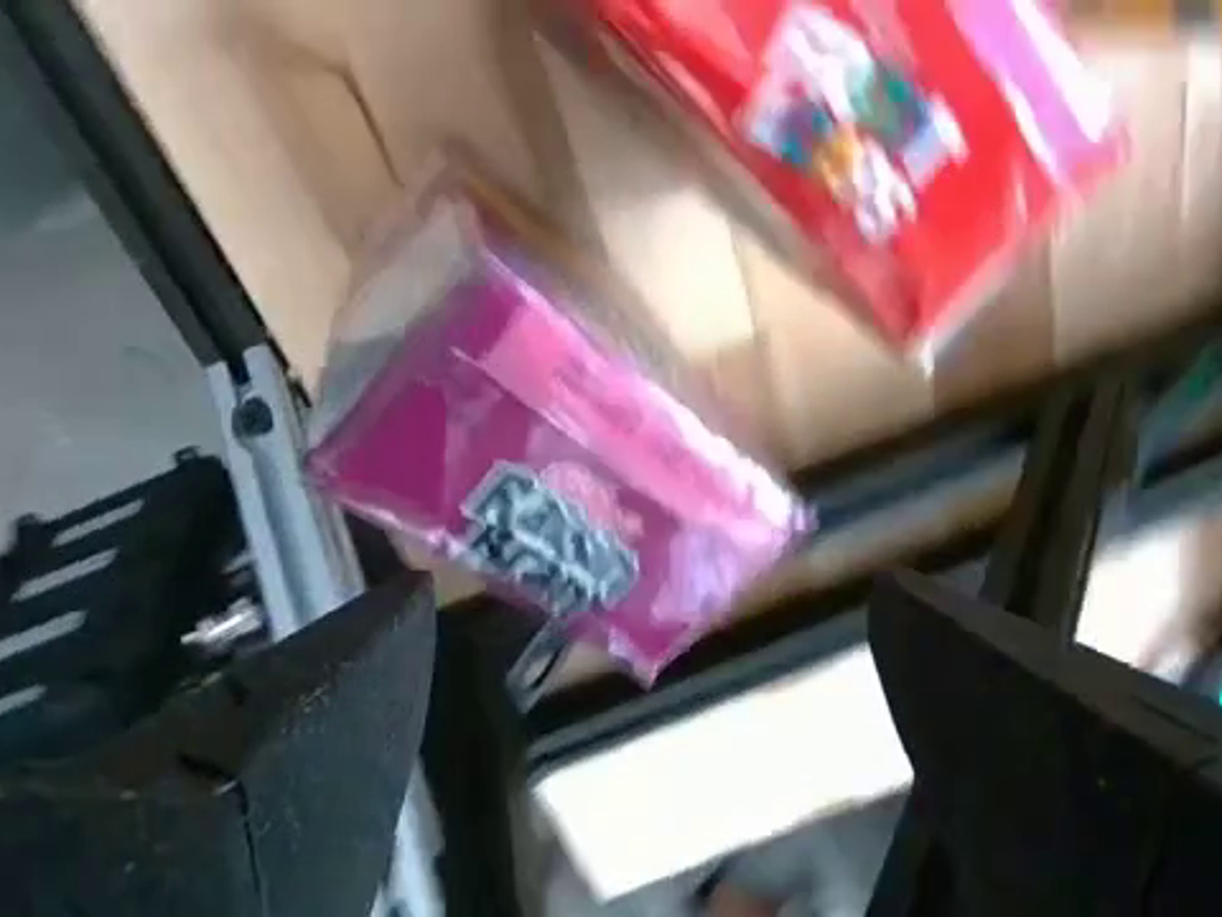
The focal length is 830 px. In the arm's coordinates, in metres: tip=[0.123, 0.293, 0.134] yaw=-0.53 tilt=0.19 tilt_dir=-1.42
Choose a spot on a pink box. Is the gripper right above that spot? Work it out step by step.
Pink box: at (546, 497)
Spot straight below the gripper: (649, 531)
Error right in the picture ≈ -0.015 m
Error up in the picture ≈ 0.008 m
Picture right, in the arm's axes = (cos(yaw), sin(yaw)) = (cos(-0.53), sin(-0.53)) = (0.863, -0.506)
Picture up, in the arm's axes = (-sin(yaw), cos(yaw)) = (0.506, 0.863)
Move = error right × picture right + error up × picture up = -0.015 × (0.863, -0.506) + 0.008 × (0.506, 0.863) = (-0.009, 0.014) m
New position = tip + move = (0.123, 0.293) + (-0.009, 0.014) = (0.114, 0.307) m
Length of the move = √((-0.009)² + 0.014²) = 0.017 m
Lined up (within 0.02 m)? 0.017 < 0.02, so yes
